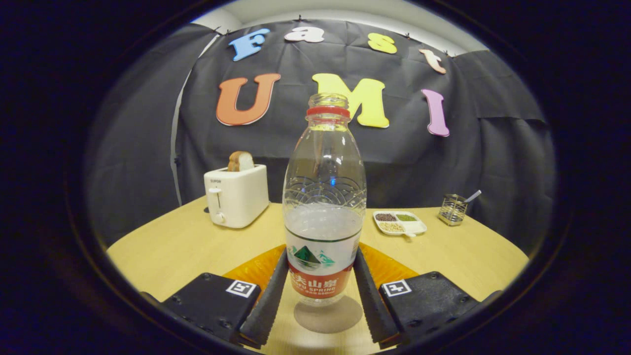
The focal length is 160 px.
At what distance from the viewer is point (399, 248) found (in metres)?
0.310

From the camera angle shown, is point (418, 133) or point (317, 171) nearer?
point (317, 171)

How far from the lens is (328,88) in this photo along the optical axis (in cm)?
57.9

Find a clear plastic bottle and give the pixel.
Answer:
(324, 197)

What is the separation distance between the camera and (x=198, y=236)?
281 mm

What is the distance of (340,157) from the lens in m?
0.097

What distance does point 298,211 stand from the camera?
0.099 metres

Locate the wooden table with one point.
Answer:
(172, 251)

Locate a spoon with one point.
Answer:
[473,196]

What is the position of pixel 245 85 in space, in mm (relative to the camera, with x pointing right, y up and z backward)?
(-342, 523, -550)

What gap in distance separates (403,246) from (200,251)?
1.482 feet

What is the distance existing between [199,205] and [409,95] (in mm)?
1070

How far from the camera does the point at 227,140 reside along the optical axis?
59.3cm

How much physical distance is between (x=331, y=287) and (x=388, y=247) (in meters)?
0.263

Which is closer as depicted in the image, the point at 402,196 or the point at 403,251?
the point at 403,251

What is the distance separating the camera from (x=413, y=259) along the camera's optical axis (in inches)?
10.55

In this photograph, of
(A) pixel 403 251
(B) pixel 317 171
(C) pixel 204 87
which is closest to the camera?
(B) pixel 317 171

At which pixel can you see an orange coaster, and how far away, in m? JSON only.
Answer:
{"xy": [252, 270], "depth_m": 0.093}

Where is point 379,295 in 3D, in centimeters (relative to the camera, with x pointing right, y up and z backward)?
(3.3, -7.1, -6.4)

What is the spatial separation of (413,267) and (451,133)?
2.748ft

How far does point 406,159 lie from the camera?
0.641m

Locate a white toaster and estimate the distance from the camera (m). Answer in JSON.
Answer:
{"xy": [236, 195], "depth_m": 0.364}
